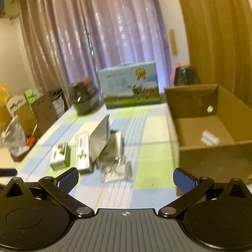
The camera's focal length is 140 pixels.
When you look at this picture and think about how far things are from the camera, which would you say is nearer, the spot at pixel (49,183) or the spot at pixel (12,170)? the spot at pixel (49,183)
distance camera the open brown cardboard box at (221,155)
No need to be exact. ~20 cm
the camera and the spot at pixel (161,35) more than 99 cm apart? yes
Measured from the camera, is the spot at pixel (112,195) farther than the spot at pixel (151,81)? no
